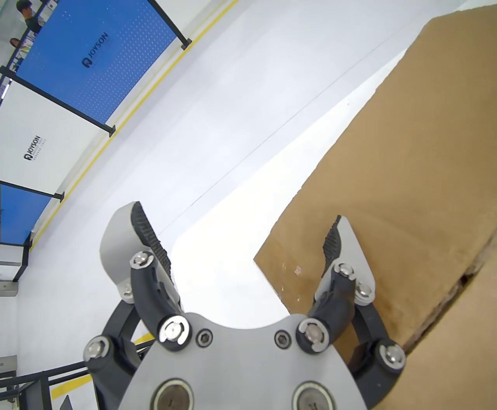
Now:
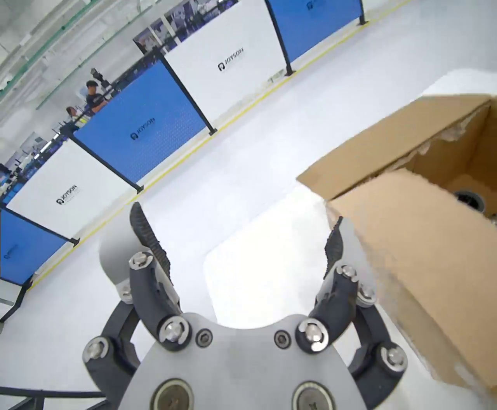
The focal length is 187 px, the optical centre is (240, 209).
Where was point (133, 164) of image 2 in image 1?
[96, 99]
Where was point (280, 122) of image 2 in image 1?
[274, 23]
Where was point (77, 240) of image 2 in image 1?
[61, 195]
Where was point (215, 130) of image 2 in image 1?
[188, 42]
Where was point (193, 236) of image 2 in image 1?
[179, 184]
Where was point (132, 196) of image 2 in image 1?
[105, 139]
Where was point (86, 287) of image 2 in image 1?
[82, 242]
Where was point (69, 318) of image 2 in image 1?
[74, 272]
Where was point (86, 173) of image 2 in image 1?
[44, 119]
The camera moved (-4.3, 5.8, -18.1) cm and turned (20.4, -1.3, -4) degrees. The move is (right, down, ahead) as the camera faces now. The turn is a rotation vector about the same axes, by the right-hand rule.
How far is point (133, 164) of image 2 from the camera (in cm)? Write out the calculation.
Same point in image 1: (96, 99)
Lens distortion: too large to triangulate
Depth ~ 258.9 cm
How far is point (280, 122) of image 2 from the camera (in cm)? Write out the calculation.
Same point in image 1: (274, 23)
Lens distortion: too large to triangulate
Depth ~ 203.2 cm
